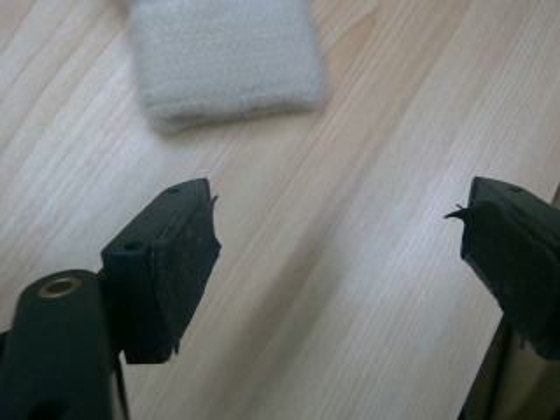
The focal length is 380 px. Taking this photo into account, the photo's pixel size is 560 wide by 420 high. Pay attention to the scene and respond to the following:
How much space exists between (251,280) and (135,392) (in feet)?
0.189

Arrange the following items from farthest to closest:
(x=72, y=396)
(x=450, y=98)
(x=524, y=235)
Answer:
(x=450, y=98) → (x=524, y=235) → (x=72, y=396)

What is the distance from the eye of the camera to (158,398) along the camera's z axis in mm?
144

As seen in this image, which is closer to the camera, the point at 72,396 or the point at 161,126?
the point at 72,396

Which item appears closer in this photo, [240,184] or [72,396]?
[72,396]

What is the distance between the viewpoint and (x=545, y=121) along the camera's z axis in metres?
0.179

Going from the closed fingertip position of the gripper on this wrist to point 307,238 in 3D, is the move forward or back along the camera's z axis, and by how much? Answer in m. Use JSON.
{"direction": "forward", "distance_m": 0.053}

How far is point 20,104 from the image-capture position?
164 millimetres

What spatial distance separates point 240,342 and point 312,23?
0.462 feet

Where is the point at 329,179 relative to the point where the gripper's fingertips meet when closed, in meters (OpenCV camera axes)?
(0.007, -0.009, 0.059)

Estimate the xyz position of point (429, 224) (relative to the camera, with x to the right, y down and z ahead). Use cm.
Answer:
(6.7, 0.7, 16.4)

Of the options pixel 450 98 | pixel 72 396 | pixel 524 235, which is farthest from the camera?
pixel 450 98

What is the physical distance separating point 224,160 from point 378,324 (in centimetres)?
9.5

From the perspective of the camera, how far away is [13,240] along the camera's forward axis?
153mm

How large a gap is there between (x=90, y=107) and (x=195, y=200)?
9.9 centimetres

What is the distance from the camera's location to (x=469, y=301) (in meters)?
0.159

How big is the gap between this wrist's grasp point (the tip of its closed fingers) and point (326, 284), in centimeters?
6.1

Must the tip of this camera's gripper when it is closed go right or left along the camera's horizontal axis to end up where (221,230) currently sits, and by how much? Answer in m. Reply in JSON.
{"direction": "left", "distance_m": 0.038}

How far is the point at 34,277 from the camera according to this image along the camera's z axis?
150mm

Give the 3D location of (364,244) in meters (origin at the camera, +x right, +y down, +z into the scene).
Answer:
(0.037, 0.015, 0.161)

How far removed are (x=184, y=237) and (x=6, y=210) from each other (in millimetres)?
107

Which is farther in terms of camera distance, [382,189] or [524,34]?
[524,34]

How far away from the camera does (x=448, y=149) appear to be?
17.2 centimetres

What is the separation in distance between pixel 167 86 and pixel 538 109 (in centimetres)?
17.7

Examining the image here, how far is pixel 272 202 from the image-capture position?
0.162m

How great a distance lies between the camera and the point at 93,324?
0.208 feet

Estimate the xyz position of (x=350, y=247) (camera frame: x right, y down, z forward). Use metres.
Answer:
(0.030, 0.016, 0.160)
